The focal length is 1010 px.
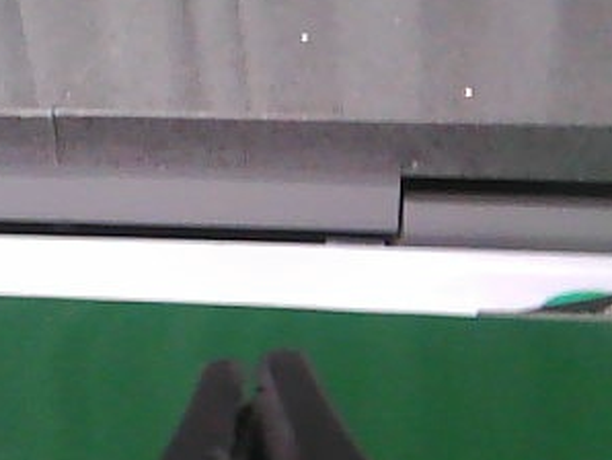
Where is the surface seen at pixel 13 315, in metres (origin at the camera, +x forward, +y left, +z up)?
(0.475, 0.138, -0.040)

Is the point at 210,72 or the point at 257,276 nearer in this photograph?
the point at 257,276

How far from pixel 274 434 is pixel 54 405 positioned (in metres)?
0.34

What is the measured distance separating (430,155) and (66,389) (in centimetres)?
28.8

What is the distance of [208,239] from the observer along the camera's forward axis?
682 millimetres

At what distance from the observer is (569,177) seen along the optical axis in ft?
2.05

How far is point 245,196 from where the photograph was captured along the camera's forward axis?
2.171ft

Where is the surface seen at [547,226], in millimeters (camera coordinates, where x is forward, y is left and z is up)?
(662, -154, 3)

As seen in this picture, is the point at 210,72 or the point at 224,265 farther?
the point at 210,72

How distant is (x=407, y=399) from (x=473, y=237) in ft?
0.87

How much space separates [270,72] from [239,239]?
11.7 cm

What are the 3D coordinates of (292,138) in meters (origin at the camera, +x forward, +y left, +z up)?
(0.625, 0.008, 0.057)

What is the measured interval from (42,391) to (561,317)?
0.23m

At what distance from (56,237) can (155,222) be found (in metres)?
0.07

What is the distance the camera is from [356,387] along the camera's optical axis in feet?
1.41

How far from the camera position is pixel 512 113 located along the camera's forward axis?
2.049ft

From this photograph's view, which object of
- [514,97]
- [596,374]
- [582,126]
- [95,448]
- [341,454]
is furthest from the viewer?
[514,97]

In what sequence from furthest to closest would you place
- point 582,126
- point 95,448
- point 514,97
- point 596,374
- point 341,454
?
point 514,97, point 582,126, point 596,374, point 95,448, point 341,454

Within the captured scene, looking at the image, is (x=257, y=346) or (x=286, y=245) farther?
(x=286, y=245)

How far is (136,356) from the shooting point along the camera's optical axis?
44.7cm

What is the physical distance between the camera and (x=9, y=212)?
67.9 centimetres

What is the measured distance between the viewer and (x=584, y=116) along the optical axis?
62.1 cm

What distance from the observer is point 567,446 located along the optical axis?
1.316ft
